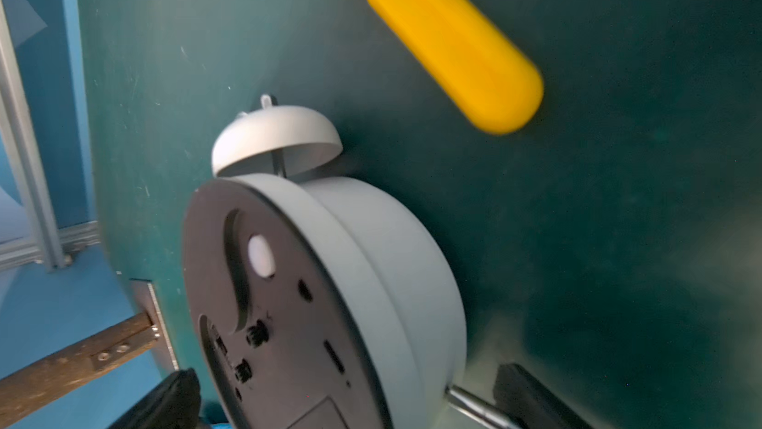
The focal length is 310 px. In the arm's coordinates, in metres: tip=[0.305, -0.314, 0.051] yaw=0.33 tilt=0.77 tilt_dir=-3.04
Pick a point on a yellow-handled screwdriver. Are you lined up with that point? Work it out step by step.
Yellow-handled screwdriver: at (486, 75)
Where the gripper would land if lowered straight down: (416, 304)
Error right in the image ≈ 0.022 m
Error up in the image ≈ 0.080 m
Image right, in the arm's axes = (cos(yaw), sin(yaw)) = (cos(0.33), sin(0.33)) = (0.946, 0.324)
Image up, in the arm's axes = (-sin(yaw), cos(yaw)) = (-0.324, 0.946)
Move = error right · image right + error up · image up = 0.022 · (0.946, 0.324) + 0.080 · (-0.324, 0.946) = (-0.005, 0.083) m
Target = tip + move = (0.305, -0.314) + (-0.005, 0.083) = (0.300, -0.231) m
Distance to move = √((-0.005)² + 0.083²) = 0.083 m
Lined up (within 0.02 m)? 0.083 ≥ 0.02, so no
